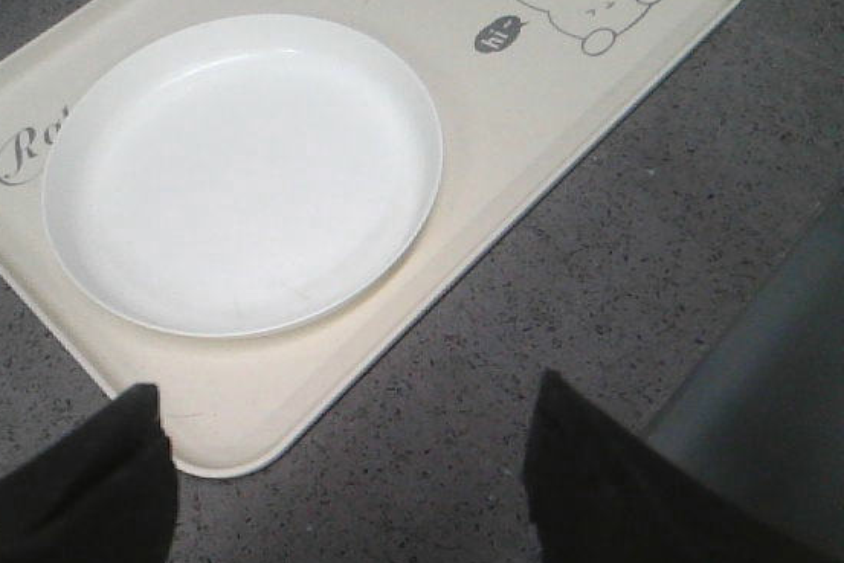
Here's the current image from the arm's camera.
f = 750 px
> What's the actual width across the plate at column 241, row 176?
186 millimeters
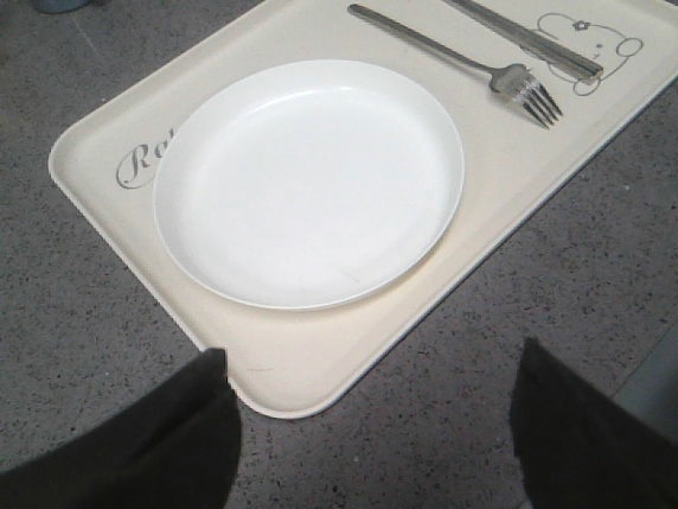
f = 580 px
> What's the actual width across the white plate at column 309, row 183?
186 millimeters
